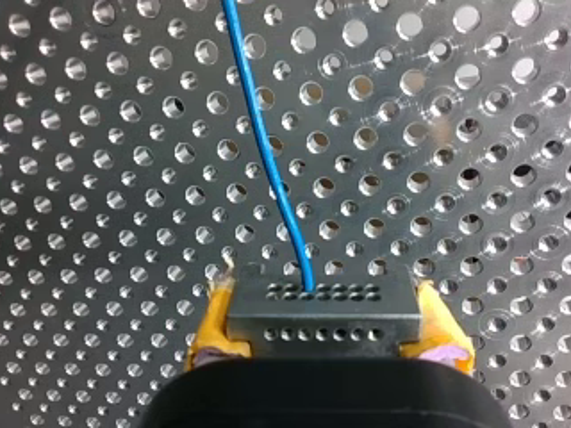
more distant of the perforated table at (x=513, y=179) / the dark connector at (x=323, y=311):
perforated table
far object the spot at pixel (x=47, y=243) vs the spot at pixel (x=354, y=321):
spot at pixel (x=47, y=243)
depth at the spot at pixel (x=91, y=115) (mm):
245
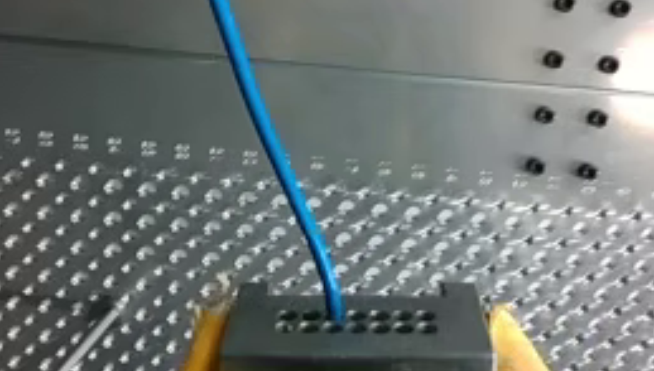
depth at the spot at pixel (x=309, y=6) (mm):
429
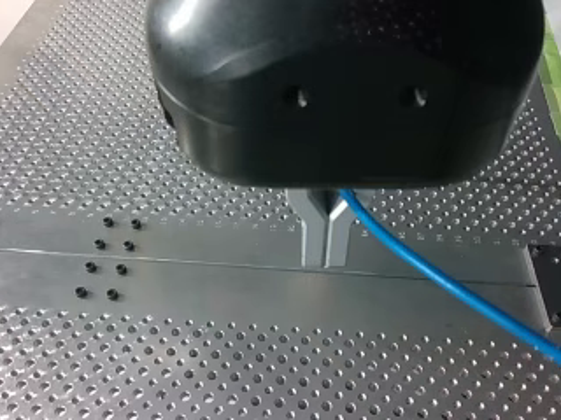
depth at the spot at pixel (x=186, y=352) (mm):
476
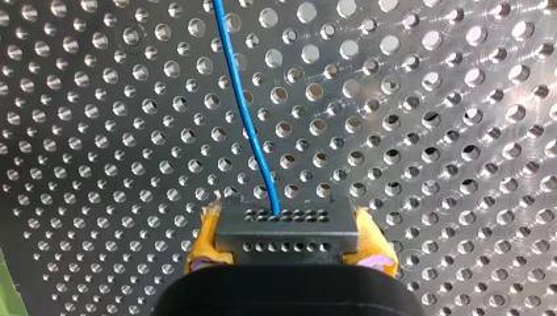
depth at the silver tabletop at (x=426, y=132) (mm):
214
